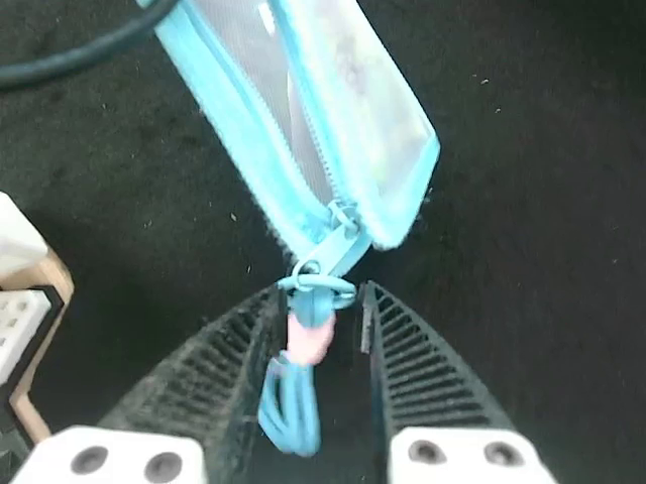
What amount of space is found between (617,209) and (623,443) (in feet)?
0.519

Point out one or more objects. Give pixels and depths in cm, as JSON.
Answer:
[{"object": "zip slider", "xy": [342, 216], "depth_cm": 15.4}]

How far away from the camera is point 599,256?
32.0 cm

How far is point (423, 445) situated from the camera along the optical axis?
7.9cm

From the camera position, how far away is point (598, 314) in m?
0.311

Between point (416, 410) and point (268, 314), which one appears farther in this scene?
point (268, 314)

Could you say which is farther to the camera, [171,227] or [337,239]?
[171,227]

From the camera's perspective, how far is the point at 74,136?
28.7 cm

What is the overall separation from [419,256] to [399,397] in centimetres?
21.8

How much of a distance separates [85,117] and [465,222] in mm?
257

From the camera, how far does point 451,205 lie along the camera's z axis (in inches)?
12.30

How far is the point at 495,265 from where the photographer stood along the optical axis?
12.15 inches

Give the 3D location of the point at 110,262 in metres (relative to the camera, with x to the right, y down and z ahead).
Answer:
(-0.126, 0.016, 0.279)

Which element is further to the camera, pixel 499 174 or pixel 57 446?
pixel 499 174

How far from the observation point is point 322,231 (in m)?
0.156

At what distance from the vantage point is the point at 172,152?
296mm

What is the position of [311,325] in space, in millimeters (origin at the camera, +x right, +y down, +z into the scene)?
(-2, 30, 154)

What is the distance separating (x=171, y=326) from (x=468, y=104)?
0.830 feet
